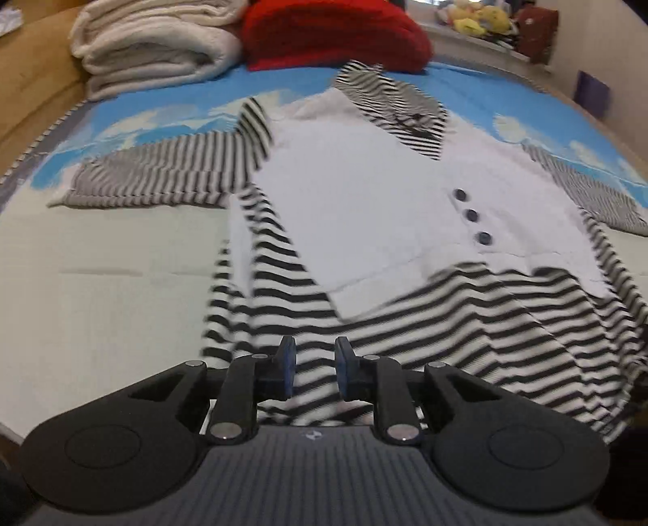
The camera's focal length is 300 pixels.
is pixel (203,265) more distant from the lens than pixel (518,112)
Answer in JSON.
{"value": false}
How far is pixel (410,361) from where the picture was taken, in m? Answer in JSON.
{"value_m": 0.206}
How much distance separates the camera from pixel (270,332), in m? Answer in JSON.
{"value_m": 0.197}
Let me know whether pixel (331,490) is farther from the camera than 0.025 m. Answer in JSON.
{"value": true}
